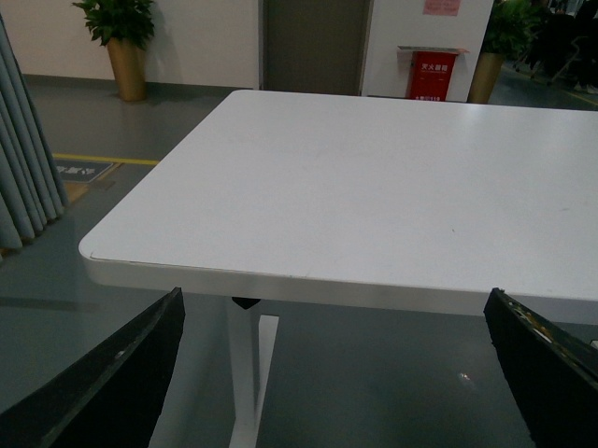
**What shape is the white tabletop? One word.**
Rectangular

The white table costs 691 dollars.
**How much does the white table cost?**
691 dollars

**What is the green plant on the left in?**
The green plant is in a tan pot.

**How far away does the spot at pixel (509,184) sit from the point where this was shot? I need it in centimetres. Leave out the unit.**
45.2

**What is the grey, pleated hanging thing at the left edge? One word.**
Curtain

